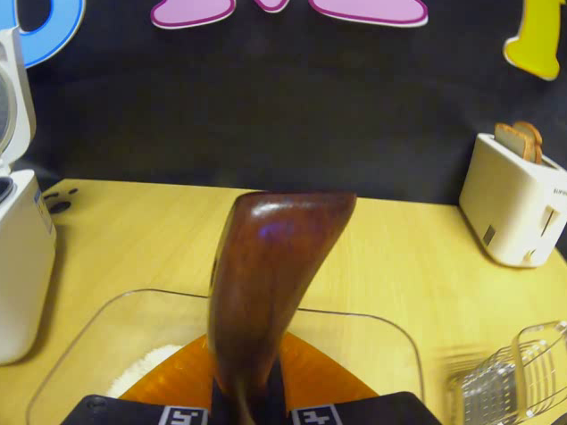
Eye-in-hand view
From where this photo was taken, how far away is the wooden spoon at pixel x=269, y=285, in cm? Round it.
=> 7 cm.
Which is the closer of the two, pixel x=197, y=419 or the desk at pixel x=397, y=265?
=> Pixel x=197, y=419.
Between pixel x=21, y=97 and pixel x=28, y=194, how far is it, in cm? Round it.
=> 15 cm.
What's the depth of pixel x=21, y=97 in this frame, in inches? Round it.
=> 8 in.
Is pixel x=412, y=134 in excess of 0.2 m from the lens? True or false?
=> True.
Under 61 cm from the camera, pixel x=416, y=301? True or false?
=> True.
